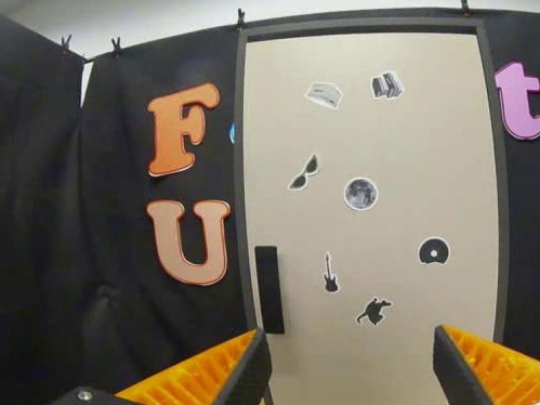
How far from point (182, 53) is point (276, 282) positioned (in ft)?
3.44

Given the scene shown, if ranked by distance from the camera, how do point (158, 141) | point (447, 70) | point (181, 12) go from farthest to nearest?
point (181, 12) → point (158, 141) → point (447, 70)

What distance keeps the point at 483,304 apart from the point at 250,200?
0.39 m

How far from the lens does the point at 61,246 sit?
40.51 inches

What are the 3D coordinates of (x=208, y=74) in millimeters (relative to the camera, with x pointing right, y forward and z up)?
(-229, 1126, 489)

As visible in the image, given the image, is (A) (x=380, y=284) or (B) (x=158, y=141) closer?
(A) (x=380, y=284)

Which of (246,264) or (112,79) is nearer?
(246,264)

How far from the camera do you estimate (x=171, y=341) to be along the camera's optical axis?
116.3 centimetres

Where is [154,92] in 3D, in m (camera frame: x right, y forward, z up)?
(-0.433, 1.173, 0.434)

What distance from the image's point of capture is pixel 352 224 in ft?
1.61

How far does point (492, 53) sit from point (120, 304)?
1.62m

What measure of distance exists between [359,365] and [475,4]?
5.434 ft

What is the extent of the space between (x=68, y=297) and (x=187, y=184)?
0.60 meters

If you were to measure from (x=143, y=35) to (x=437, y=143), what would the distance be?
4.920ft

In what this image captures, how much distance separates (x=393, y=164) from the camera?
475 mm

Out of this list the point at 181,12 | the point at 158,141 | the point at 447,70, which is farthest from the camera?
the point at 181,12

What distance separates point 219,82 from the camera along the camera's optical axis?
1.11 meters

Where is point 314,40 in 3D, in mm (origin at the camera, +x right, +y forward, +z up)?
(56, 488, 283)

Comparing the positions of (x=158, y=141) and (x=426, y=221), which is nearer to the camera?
(x=426, y=221)

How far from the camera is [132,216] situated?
3.843 feet

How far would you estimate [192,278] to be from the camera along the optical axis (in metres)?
1.11

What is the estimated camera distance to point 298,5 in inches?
51.54

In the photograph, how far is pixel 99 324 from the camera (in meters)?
1.06
